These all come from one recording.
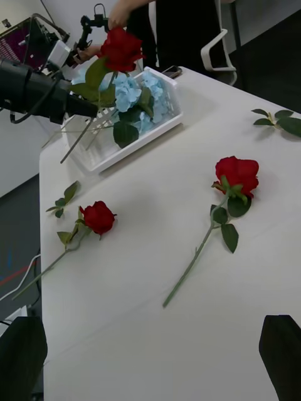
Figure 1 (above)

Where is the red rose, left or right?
left

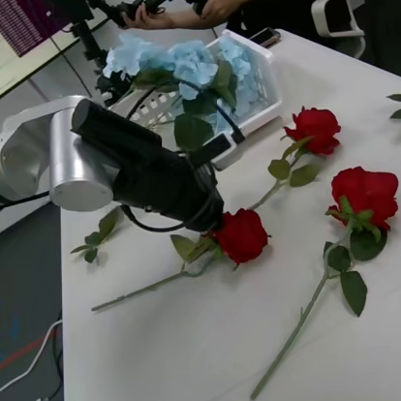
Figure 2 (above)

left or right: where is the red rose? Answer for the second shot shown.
right

